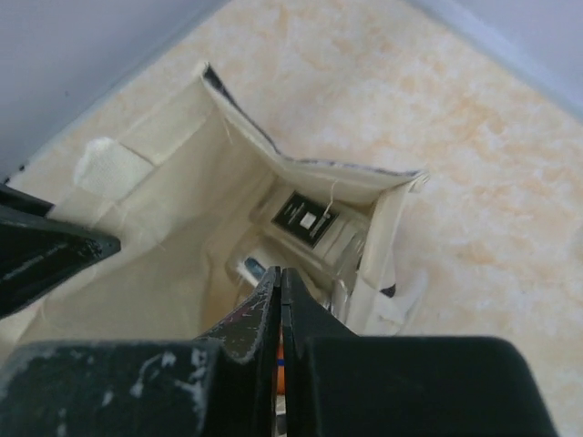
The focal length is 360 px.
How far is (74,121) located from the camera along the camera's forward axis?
573 millimetres

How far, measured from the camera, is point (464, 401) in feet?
0.100

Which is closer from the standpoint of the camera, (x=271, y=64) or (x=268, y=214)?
(x=268, y=214)

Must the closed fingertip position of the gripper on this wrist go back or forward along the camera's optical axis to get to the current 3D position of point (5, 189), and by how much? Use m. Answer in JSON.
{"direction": "forward", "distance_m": 0.069}

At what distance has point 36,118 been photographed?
581 mm

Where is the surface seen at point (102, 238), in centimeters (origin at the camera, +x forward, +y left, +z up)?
(23.7, 12.7, -1.2)

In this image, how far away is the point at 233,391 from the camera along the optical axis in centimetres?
3.5

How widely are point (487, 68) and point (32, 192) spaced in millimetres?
714

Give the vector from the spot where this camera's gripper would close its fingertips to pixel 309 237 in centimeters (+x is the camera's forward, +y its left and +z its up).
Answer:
(25.4, -2.4, 0.2)

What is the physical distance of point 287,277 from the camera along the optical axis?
0.418 feet

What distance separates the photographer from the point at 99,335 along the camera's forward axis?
11.13 inches

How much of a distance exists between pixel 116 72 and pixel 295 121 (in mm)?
327

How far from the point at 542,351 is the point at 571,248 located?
137 mm

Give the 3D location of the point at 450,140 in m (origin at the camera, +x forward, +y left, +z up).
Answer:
(0.502, -0.225, 0.114)

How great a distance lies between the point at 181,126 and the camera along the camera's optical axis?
23.0 cm

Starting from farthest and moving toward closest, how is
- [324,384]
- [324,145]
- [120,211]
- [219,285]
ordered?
1. [324,145]
2. [219,285]
3. [120,211]
4. [324,384]

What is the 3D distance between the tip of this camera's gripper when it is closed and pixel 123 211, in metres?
0.146

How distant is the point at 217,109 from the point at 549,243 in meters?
0.451

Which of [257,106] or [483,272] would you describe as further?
[257,106]

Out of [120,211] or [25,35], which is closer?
[120,211]

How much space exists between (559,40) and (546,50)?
0.022 metres

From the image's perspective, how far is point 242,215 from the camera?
448 mm

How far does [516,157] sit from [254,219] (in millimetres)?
368

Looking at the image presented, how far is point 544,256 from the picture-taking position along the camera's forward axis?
451 millimetres

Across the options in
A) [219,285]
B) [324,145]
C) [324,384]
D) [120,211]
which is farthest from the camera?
[324,145]

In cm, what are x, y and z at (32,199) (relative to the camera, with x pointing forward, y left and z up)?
(22.4, 16.5, 1.4)

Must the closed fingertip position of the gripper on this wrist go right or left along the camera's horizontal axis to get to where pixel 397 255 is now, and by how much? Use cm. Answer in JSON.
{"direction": "right", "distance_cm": 14.3}
